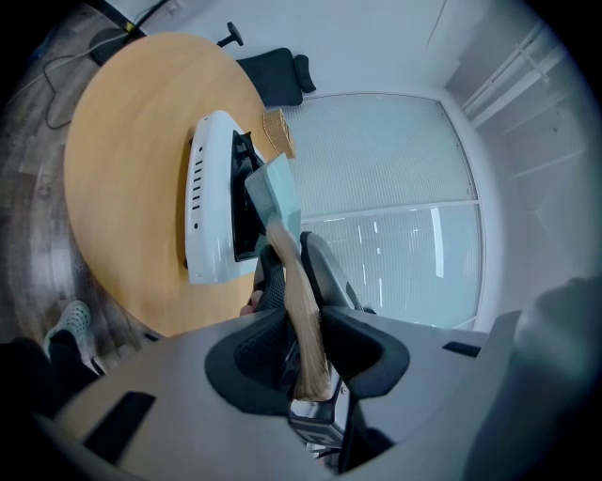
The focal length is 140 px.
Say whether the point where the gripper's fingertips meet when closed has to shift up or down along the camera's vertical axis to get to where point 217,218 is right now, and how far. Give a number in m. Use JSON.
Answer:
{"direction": "up", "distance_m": 0.079}

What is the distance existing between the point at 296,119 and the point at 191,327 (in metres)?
1.354

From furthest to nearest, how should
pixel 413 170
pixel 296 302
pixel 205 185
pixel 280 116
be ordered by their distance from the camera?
pixel 413 170
pixel 280 116
pixel 205 185
pixel 296 302

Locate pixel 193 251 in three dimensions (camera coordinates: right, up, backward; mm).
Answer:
(-130, -14, -145)

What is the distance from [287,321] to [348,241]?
87.6cm

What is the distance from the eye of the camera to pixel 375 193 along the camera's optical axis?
87.8 cm

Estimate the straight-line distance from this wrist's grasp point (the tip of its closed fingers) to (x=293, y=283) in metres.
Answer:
0.026

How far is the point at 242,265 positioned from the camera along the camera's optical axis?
0.187 meters

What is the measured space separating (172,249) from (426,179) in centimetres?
135.6

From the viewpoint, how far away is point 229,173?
175 millimetres

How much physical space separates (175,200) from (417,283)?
49.88 inches

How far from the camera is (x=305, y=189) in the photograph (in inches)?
37.48

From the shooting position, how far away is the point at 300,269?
0.348 feet

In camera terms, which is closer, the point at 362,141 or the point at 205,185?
the point at 205,185

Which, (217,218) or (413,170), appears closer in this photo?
(217,218)

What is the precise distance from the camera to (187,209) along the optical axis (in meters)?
0.150

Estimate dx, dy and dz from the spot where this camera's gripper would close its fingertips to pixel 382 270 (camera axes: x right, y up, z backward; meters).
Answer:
(0.533, -0.155, -0.768)

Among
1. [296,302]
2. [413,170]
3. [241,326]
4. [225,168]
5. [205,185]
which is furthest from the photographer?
[413,170]

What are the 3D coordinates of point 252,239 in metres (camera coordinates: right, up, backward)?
(-0.078, 0.001, -0.215)

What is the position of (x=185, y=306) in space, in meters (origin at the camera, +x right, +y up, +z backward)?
(-0.162, -0.094, -0.153)

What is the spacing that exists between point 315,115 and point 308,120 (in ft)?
0.259

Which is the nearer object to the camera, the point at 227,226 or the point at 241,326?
the point at 241,326

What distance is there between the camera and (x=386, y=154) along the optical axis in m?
0.854

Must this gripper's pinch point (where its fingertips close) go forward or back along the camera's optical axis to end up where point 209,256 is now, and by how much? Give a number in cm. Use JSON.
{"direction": "forward", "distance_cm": 3.4}

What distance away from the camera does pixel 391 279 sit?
868 mm

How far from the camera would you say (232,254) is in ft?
0.562

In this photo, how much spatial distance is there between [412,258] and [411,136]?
0.959 m
